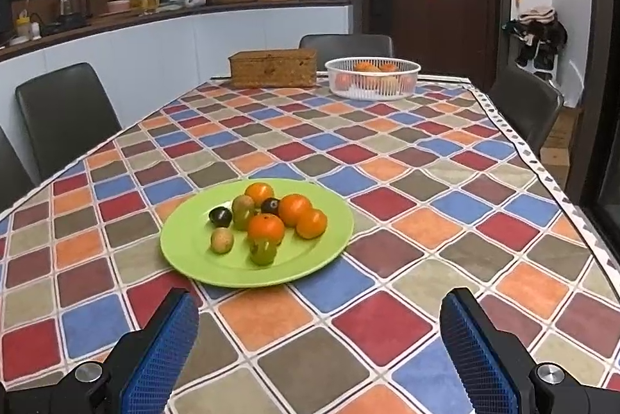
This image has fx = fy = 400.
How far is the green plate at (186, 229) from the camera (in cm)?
44.8
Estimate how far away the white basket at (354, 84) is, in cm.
102.5
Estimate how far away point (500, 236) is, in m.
0.436
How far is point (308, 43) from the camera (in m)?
1.445
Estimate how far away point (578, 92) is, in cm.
170.3
